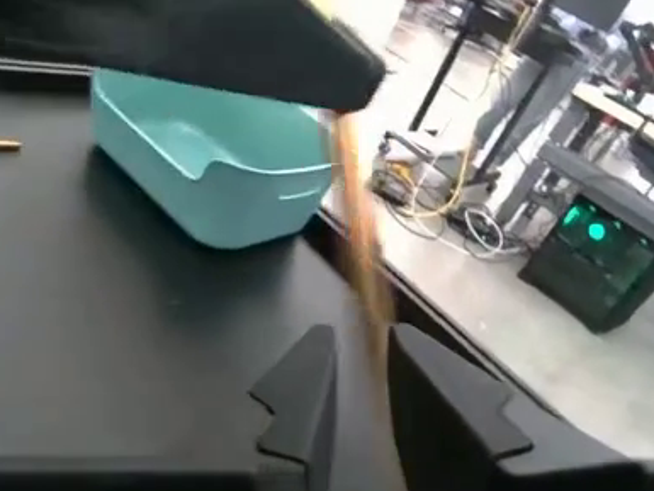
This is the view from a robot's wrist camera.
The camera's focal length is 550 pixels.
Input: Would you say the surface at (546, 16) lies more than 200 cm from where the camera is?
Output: Yes.
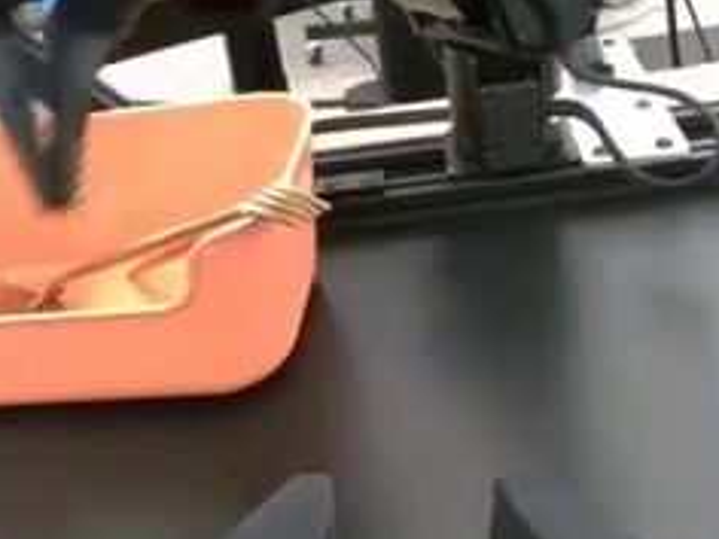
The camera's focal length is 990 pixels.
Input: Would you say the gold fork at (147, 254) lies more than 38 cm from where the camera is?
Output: Yes.
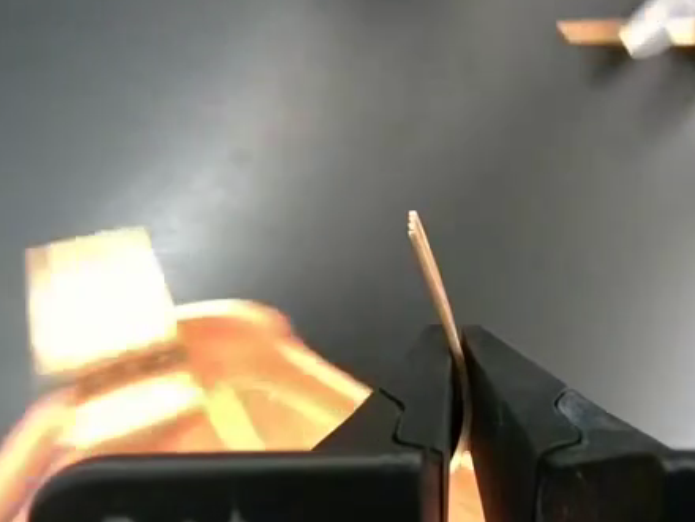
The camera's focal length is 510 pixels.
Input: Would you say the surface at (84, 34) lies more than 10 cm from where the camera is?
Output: Yes.
